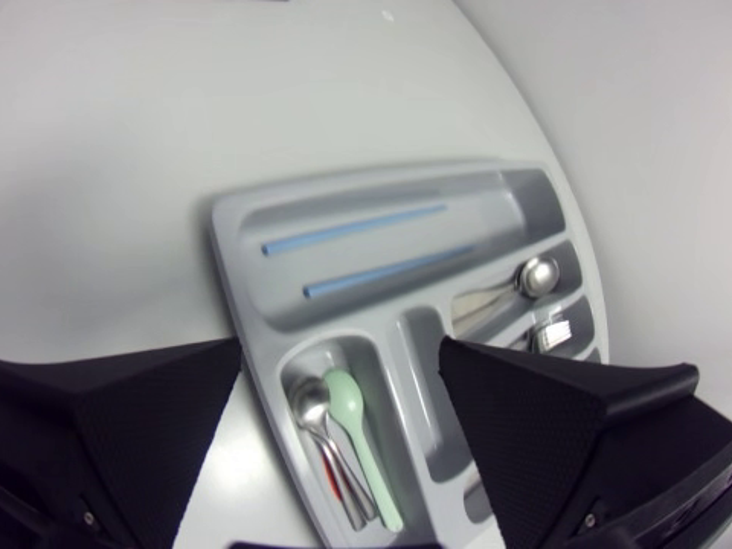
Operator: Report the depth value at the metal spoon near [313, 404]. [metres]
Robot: around 0.194 m
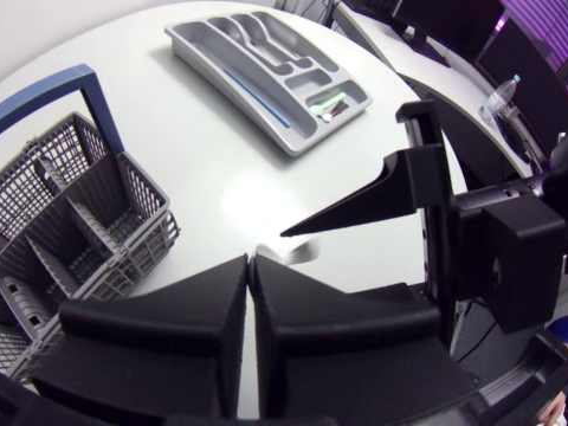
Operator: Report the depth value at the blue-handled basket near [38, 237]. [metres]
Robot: around 0.153 m
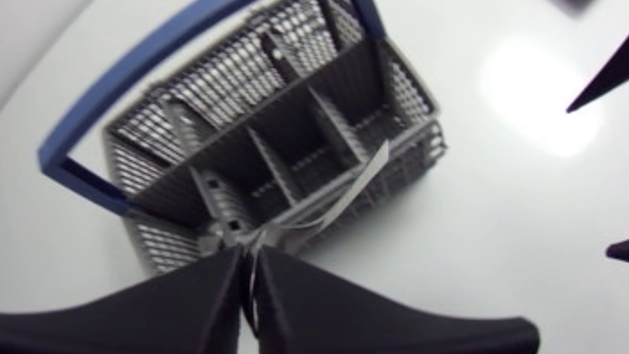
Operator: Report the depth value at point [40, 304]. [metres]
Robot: around 0.404 m
